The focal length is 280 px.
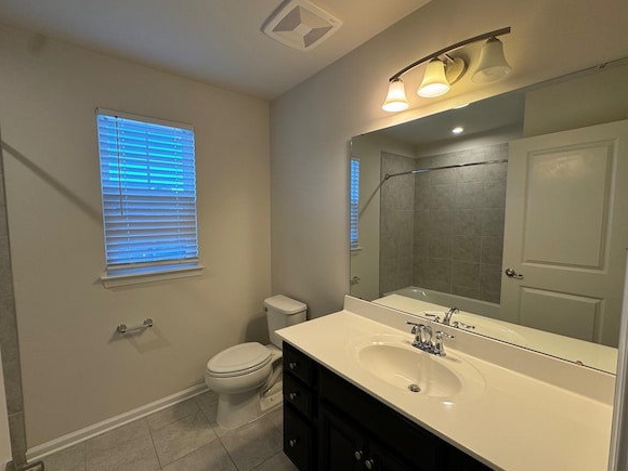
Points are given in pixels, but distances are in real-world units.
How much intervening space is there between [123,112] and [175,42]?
0.57 metres

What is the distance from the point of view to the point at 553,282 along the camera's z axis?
107 cm

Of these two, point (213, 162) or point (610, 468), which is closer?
point (610, 468)

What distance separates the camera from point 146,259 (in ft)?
6.37

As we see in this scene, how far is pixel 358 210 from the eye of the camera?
69.2 inches

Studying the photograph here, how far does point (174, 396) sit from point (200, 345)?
15.7 inches

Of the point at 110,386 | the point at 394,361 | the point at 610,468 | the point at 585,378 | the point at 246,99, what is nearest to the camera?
the point at 610,468

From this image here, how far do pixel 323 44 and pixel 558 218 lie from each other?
148 centimetres

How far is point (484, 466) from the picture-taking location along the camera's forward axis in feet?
2.39

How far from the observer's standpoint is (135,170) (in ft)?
6.14

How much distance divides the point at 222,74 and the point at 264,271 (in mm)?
1595

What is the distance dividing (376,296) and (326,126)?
3.86 ft

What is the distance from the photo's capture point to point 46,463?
1561mm

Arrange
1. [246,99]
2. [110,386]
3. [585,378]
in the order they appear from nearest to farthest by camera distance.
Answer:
1. [585,378]
2. [110,386]
3. [246,99]

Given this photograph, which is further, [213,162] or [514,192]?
[213,162]

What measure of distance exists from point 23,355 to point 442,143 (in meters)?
2.56

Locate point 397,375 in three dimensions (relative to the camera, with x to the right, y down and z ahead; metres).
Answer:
(0.39, 0.65, 1.29)

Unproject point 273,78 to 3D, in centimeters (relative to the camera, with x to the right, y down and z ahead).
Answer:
(-30, -114, 204)

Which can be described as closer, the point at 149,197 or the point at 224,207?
the point at 149,197

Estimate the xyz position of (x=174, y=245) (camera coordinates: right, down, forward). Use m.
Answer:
(-1.05, 0.07, 2.06)

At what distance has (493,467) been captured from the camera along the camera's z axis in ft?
2.28

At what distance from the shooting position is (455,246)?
1.35 metres

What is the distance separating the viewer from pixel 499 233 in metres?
1.20
